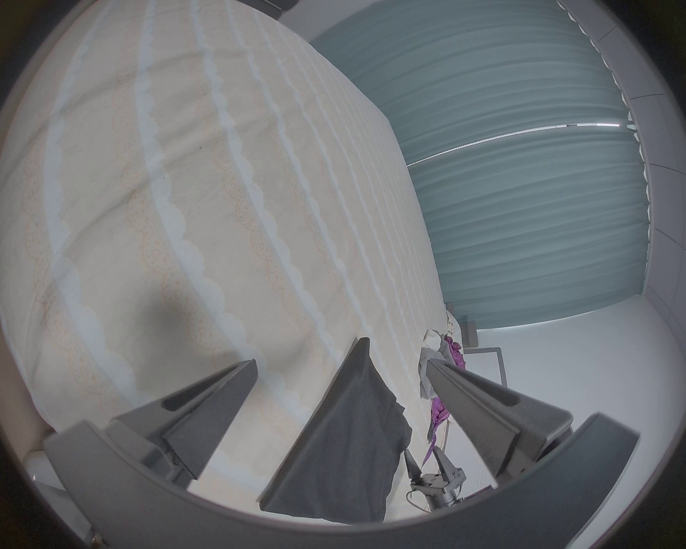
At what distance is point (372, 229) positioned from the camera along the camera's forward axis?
355mm

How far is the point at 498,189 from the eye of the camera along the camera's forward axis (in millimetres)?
1073

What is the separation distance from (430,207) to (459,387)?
1600 millimetres

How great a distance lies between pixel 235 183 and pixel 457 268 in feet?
5.799

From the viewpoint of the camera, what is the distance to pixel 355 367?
215 millimetres

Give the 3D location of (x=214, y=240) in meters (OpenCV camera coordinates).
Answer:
(-0.093, -0.025, 0.117)

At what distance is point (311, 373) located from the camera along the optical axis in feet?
0.563

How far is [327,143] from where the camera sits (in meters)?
0.268

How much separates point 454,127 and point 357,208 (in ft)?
4.781

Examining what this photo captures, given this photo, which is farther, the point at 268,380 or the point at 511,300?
the point at 511,300

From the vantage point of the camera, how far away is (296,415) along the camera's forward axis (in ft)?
0.473

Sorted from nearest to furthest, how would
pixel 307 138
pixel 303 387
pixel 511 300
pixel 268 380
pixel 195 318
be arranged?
pixel 195 318
pixel 268 380
pixel 303 387
pixel 307 138
pixel 511 300

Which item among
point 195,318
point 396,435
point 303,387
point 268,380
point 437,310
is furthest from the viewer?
point 437,310

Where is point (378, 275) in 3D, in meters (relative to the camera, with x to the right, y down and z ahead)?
(0.068, 0.001, 0.343)

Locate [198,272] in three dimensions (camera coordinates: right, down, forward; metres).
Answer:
(-0.097, -0.002, 0.105)

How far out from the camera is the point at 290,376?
0.495ft

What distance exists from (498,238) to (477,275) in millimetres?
371

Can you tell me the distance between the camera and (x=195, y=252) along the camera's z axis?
105 millimetres

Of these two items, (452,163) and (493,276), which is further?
(493,276)

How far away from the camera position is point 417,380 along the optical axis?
46.4 cm

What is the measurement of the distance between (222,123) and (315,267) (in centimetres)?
17.5

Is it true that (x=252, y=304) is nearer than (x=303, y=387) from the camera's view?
Yes

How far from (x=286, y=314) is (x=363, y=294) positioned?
14.7cm
